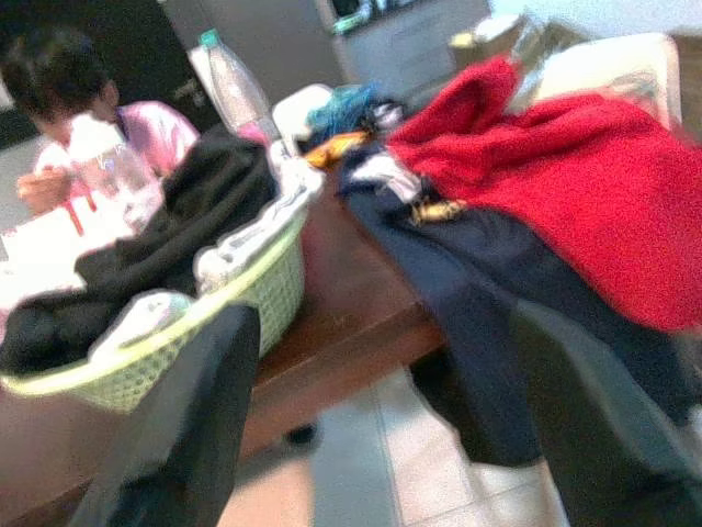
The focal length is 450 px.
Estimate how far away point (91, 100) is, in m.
0.906
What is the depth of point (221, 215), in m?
0.377
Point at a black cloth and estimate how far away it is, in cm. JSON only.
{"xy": [221, 187], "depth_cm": 40.4}
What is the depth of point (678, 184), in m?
0.344
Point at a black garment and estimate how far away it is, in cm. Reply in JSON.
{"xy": [620, 461], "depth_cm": 6.5}
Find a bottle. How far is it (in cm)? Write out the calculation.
Pixel: (242, 104)
Endpoints: (214, 99), (255, 79)
Size in pixels = √((255 - 214)² + (99 - 79)²) = 46 px
Physical size ≈ 7.8 cm
Distance from the camera = focal length × physical size / size in pixels = 450 × 7.8 / 46 = 76.3 cm
